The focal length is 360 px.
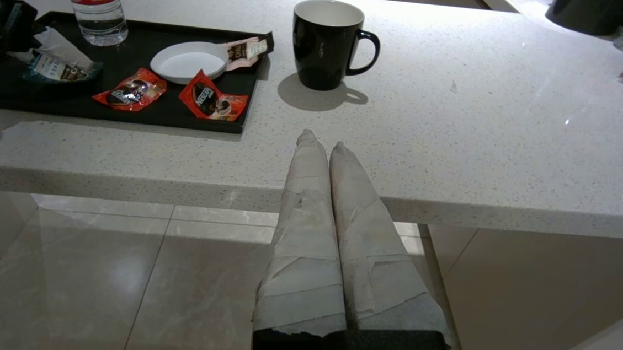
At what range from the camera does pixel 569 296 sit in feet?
2.158

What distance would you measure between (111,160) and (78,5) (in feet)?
0.872

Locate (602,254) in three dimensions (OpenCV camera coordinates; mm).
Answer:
(484, 134, 603)

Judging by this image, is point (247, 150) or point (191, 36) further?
point (191, 36)

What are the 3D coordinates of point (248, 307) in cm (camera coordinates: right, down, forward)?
(-20.2, 42.1, 111.2)

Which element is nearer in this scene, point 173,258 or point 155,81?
point 155,81

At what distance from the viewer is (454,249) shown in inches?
43.36

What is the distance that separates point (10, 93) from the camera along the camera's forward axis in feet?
1.314

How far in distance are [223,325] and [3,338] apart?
24.18 inches

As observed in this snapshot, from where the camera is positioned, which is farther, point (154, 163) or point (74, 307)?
point (74, 307)

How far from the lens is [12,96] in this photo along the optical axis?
1.304ft

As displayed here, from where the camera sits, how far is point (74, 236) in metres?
1.185

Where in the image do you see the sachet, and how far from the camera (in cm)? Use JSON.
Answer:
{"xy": [56, 67], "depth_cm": 41.3}

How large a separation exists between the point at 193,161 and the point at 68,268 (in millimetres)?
1054

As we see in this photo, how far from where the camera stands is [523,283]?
78.0 cm

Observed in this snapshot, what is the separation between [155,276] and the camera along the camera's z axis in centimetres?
113.5

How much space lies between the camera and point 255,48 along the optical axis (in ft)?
1.645

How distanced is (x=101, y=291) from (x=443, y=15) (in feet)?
3.975
